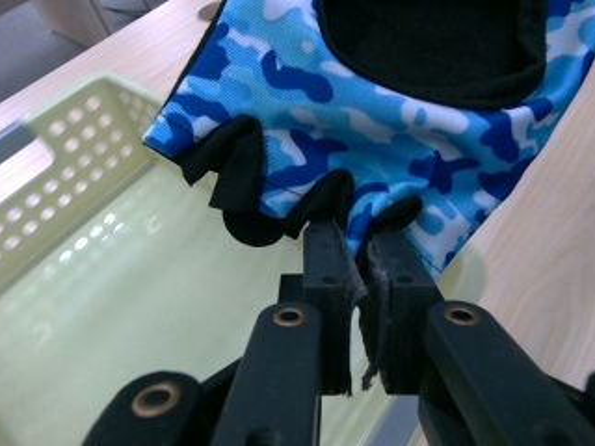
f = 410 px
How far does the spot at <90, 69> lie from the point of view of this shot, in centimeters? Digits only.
46.0
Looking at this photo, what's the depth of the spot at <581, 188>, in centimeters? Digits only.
27.6
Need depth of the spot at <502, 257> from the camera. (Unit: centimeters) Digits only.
25.6
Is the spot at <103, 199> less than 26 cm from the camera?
No
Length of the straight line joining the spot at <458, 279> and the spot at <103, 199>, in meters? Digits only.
0.282
